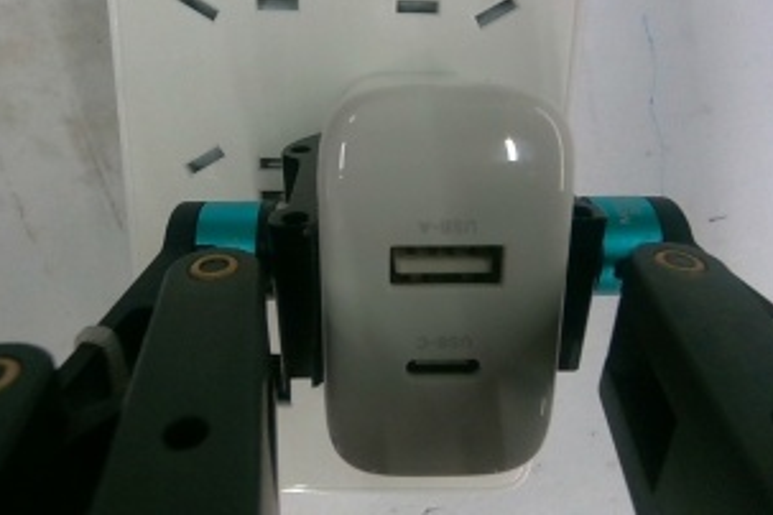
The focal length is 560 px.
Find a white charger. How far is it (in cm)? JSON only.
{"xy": [447, 154], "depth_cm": 7.4}
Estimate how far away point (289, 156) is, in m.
0.10
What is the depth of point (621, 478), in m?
0.16
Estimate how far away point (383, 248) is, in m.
0.08
